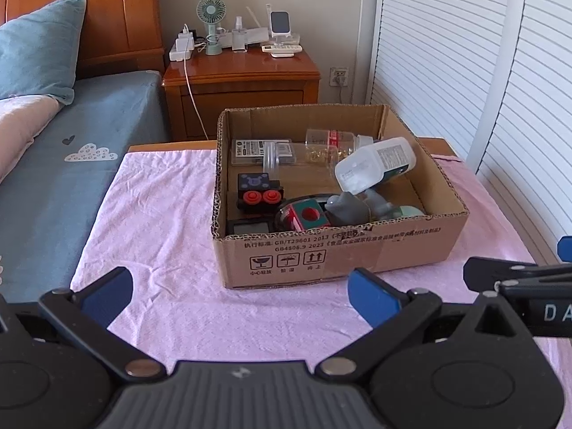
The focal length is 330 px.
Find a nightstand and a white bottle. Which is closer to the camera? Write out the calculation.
Nightstand: pixel (245, 80), depth ≈ 94.5 cm
White bottle: pixel (376, 164), depth ≈ 32.6 cm
Depths: 32.6 < 94.5
Closer: white bottle
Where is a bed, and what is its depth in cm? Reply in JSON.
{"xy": [35, 178], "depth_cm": 62.4}
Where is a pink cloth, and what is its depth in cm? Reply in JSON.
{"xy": [164, 213], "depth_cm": 41.0}
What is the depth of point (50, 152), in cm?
70.2
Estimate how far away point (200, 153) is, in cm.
50.8
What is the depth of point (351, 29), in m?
1.218
